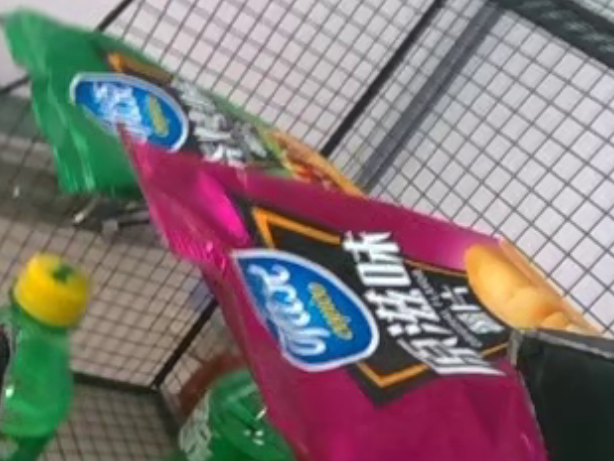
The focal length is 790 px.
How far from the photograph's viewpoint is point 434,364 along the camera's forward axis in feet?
0.70

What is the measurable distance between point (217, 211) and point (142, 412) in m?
0.33

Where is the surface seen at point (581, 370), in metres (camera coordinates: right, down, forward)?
(0.030, 0.016, 0.090)

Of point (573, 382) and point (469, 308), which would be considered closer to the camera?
point (573, 382)

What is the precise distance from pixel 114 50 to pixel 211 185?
0.464 ft

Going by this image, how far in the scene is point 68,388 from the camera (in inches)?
12.54

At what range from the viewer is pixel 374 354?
207mm

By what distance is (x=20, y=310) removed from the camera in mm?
297

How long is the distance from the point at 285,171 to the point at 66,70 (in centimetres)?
10.4

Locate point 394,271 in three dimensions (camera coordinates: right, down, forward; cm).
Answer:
(2.7, 1.3, 25.2)

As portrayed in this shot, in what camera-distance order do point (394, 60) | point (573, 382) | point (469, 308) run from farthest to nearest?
point (394, 60)
point (469, 308)
point (573, 382)

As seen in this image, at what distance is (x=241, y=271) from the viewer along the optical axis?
0.22 metres

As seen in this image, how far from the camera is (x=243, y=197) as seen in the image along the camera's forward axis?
0.821 ft

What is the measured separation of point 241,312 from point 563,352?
0.12 meters

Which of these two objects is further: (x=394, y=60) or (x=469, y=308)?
(x=394, y=60)

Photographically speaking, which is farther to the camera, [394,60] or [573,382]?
[394,60]

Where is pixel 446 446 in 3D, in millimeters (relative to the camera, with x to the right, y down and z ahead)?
(32, 51, 187)

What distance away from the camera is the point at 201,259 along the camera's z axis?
8.22 inches

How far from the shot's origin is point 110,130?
299 mm

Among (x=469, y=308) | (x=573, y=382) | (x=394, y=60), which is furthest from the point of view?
(x=394, y=60)

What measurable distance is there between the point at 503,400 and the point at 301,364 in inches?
2.19

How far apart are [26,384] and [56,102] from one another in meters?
0.11

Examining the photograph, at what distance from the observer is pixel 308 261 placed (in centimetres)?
23.7
